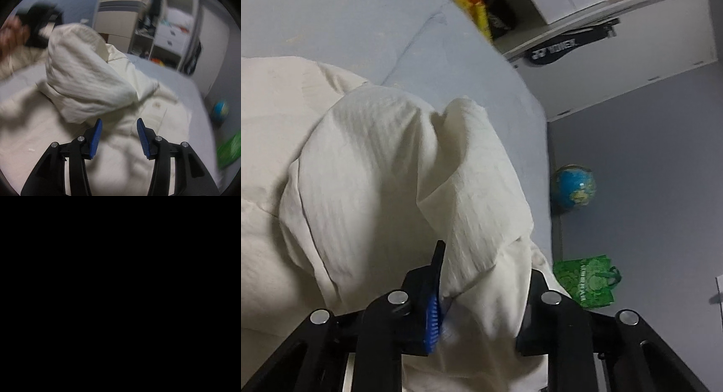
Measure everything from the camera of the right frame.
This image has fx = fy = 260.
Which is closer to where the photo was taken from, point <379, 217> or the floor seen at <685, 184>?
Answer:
Point <379, 217>, by the look of it.
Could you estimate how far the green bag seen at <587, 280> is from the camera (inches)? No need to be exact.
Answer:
51 in, roughly.
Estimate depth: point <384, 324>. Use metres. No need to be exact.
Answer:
I'd say 0.06 m.
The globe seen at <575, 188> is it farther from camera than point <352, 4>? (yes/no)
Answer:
Yes.
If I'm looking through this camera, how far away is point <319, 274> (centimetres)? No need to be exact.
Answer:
Looks like 12 cm.
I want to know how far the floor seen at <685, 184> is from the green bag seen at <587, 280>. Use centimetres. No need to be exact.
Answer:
Estimated: 93 cm.
